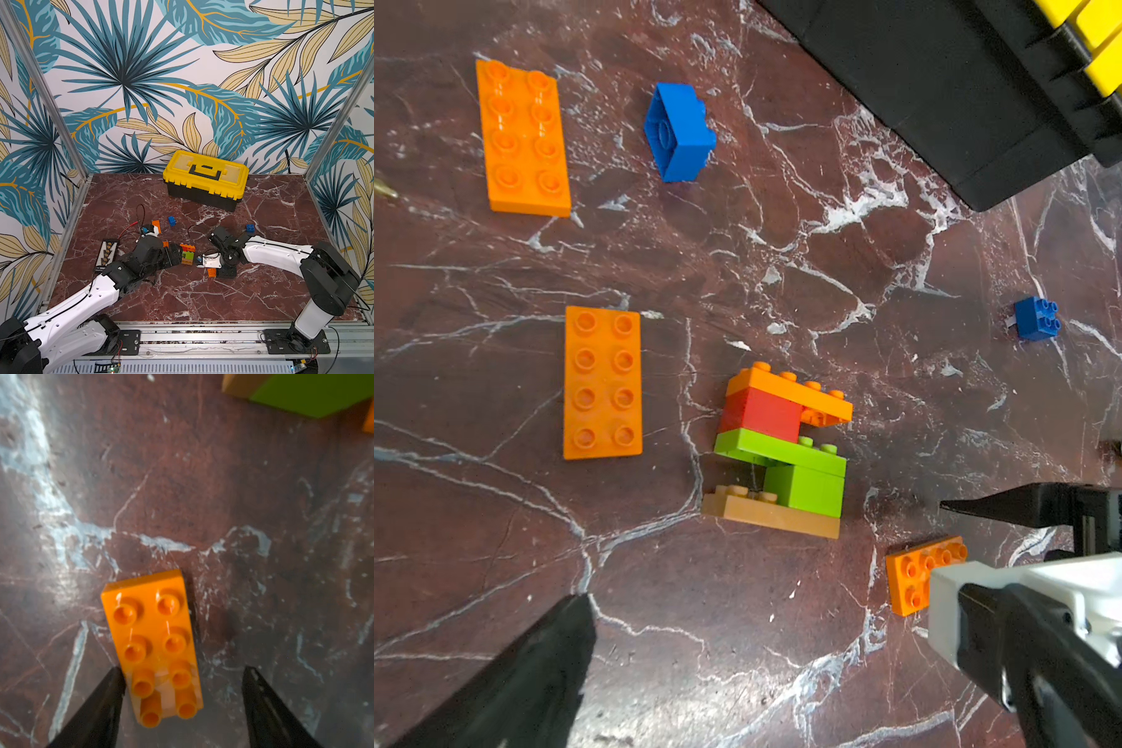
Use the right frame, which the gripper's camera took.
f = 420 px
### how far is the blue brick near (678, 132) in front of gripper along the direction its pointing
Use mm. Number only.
176

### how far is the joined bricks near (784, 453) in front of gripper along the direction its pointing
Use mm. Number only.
105

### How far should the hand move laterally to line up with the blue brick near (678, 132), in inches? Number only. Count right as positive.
-2.3

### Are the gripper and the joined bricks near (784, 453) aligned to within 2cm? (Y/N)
N

